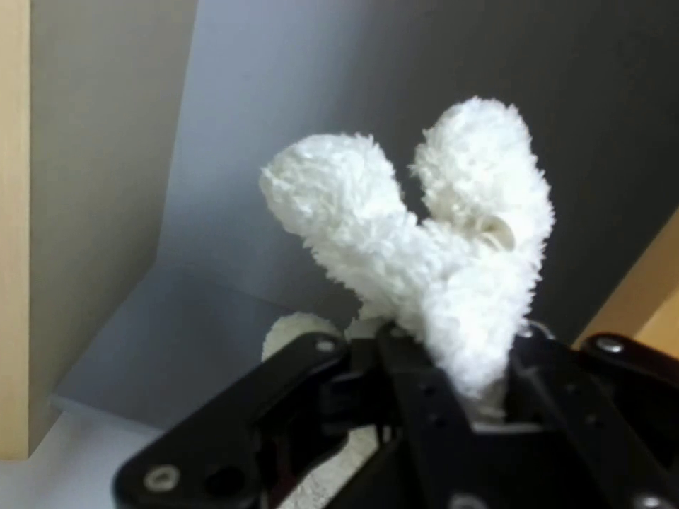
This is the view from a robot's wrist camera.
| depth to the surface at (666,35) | 0.33 metres. |
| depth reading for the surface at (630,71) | 0.34 metres. |
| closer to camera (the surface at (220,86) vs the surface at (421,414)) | The surface at (421,414). |
